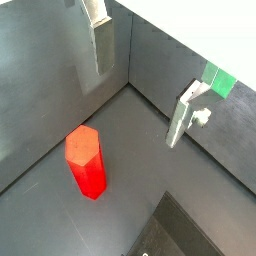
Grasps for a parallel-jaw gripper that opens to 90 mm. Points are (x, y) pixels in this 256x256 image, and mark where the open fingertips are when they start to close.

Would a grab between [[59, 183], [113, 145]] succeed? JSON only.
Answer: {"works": true}

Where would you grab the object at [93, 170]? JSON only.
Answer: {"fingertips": [[63, 171], [108, 147]]}

